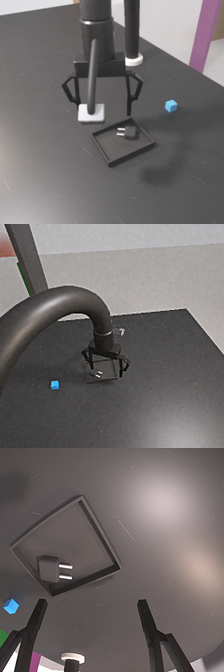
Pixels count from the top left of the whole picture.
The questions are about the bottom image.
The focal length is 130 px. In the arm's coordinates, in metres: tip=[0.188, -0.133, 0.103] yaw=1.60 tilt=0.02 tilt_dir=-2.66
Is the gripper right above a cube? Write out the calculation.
Cube: at (10, 606)
Going straight down, the gripper lands at: (93, 574)
Error right in the picture ≈ -0.181 m
Error up in the picture ≈ -0.081 m
Picture right, in the arm's axes = (cos(yaw), sin(yaw)) = (cos(1.60), sin(1.60)) = (-0.029, 1.000)
Picture up, in the arm's axes = (-sin(yaw), cos(yaw)) = (-1.000, -0.029)
Move = error right · picture right + error up · picture up = -0.181 · (-0.029, 1.000) + (-0.081) · (-1.000, -0.029) = (0.086, -0.179) m
Target = tip + move = (0.188, -0.133) + (0.086, -0.179) = (0.274, -0.312) m
Distance to move = √(0.086² + (-0.179)²) = 0.199 m
Lined up (within 0.02 m)? 0.199 ≥ 0.02, so no
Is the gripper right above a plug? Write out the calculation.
Plug: at (52, 569)
Going straight down, the gripper lands at: (93, 574)
Error right in the picture ≈ -0.054 m
Error up in the picture ≈ 0.022 m
Picture right, in the arm's axes = (cos(yaw), sin(yaw)) = (cos(1.60), sin(1.60)) = (-0.029, 1.000)
Picture up, in the arm's axes = (-sin(yaw), cos(yaw)) = (-1.000, -0.029)
Move = error right · picture right + error up · picture up = -0.054 · (-0.029, 1.000) + 0.022 · (-1.000, -0.029) = (-0.020, -0.055) m
Target = tip + move = (0.188, -0.133) + (-0.020, -0.055) = (0.168, -0.188) m
Distance to move = √((-0.020)² + (-0.055)²) = 0.059 m
Lined up (within 0.02 m)? 0.059 ≥ 0.02, so no
